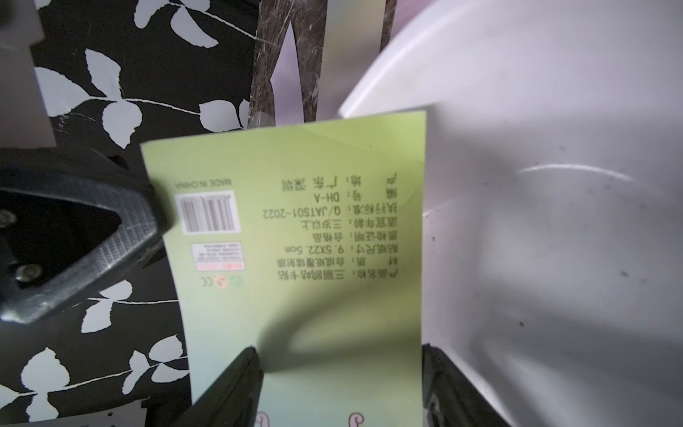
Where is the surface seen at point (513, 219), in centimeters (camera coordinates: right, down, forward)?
(6.5, 0.0, 8.8)

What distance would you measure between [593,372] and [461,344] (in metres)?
0.040

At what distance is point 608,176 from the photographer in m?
0.064

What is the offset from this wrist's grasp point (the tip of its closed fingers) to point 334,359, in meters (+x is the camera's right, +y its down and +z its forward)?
(-0.002, -0.004, -0.010)

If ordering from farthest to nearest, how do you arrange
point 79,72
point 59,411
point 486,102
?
point 59,411 → point 79,72 → point 486,102

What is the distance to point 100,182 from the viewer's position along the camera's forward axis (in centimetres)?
7.9

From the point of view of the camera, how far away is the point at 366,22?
180mm

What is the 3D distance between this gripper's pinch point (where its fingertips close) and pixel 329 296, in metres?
0.030

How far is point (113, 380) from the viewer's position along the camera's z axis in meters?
0.615

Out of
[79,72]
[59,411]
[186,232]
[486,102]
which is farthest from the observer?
[59,411]

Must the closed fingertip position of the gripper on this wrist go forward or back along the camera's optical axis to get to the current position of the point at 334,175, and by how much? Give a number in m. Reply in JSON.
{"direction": "back", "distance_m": 0.023}

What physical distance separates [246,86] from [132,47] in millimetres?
224

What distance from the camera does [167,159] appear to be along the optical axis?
7.9 cm

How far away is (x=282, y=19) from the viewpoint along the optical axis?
0.375 metres

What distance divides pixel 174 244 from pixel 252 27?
68.9cm

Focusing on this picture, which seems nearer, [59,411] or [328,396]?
[328,396]

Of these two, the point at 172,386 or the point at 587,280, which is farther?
the point at 172,386

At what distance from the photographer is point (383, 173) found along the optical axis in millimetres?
70

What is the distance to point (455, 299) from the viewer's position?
0.348 feet

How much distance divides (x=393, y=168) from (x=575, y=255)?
0.061 meters

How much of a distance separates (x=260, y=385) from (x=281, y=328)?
2.8 cm

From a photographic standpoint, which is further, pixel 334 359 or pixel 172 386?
pixel 172 386

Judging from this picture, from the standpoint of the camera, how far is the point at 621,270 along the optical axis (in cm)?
6.5

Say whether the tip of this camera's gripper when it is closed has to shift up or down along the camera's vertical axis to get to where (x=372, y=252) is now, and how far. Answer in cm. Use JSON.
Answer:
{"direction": "up", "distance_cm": 4.1}

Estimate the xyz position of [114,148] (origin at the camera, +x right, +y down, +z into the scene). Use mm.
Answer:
(-486, -145, 519)

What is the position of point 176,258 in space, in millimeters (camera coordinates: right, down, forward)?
(-59, 13, 87)

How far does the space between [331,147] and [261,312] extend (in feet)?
0.193
